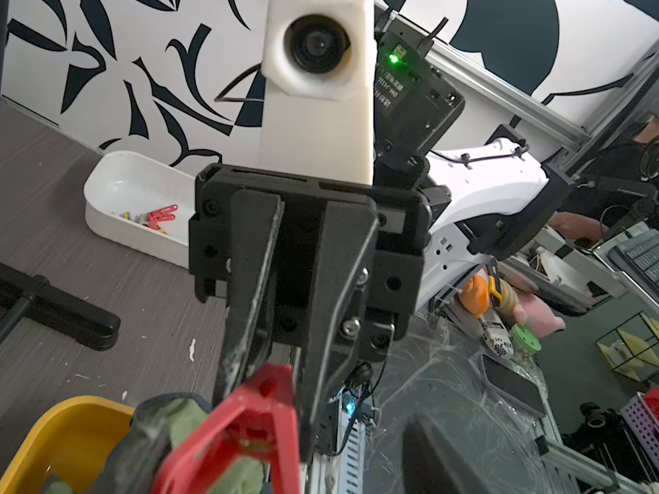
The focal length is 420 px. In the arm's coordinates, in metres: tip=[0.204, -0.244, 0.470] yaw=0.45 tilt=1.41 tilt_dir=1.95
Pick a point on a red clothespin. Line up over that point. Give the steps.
Red clothespin: pixel (249, 427)
Going straight down, the gripper lands at: (280, 441)
Offset right in the picture ≈ -0.006 m
Offset up in the picture ≈ 0.003 m
Picture right, in the arm's axes = (cos(yaw), sin(yaw)) = (cos(0.45), sin(0.45)) = (0.900, 0.435)
Picture up, in the arm's axes = (-sin(yaw), cos(yaw)) = (-0.435, 0.900)
Move = offset right * picture right + offset up * picture up = -0.006 * (0.900, 0.435) + 0.003 * (-0.435, 0.900) = (-0.007, 0.000) m
Goal = tip + move = (0.204, -0.244) + (-0.007, 0.000) = (0.197, -0.244) m
Length of the move = sqrt((-0.007)^2 + 0.000^2) = 0.007 m
Lined up to begin with (within 0.02 m)? 0.007 < 0.02, so yes
